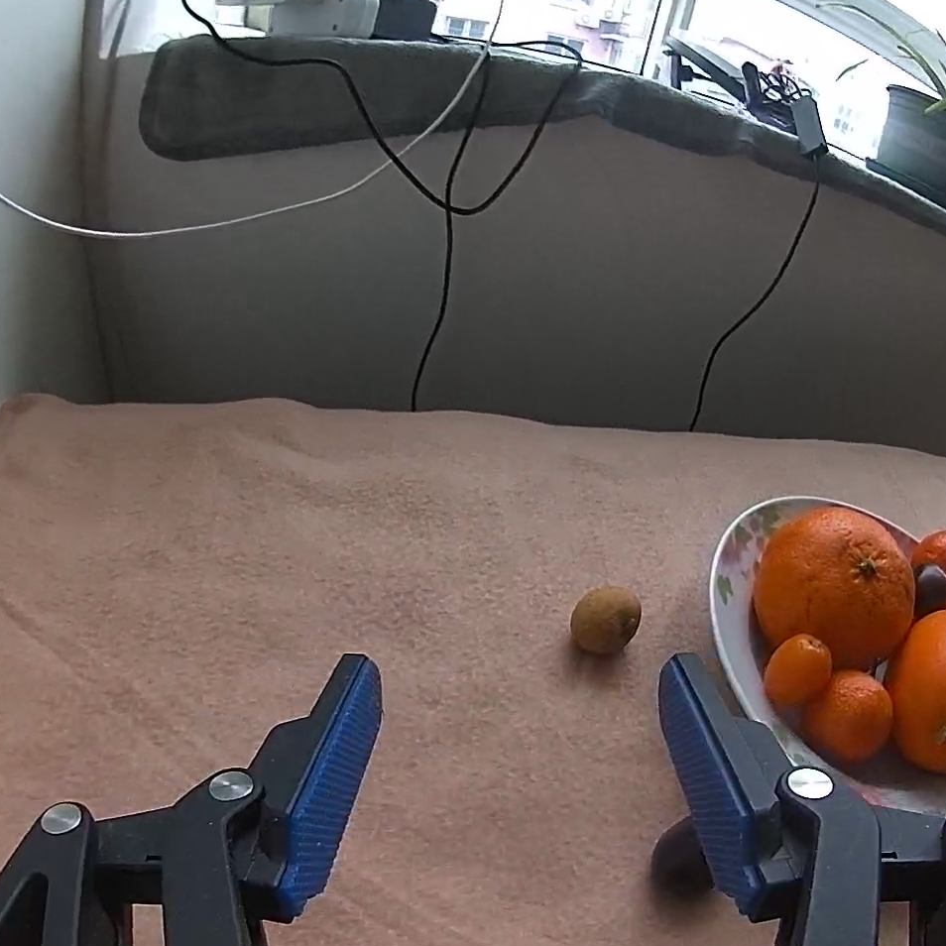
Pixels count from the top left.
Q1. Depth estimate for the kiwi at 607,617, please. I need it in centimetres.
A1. The depth is 22.2 centimetres.

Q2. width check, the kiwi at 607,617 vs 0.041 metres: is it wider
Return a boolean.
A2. False

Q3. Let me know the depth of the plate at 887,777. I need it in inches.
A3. I'd say 7.5 inches.

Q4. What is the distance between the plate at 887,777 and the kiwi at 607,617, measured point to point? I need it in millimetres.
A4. Somewhere around 133 millimetres.

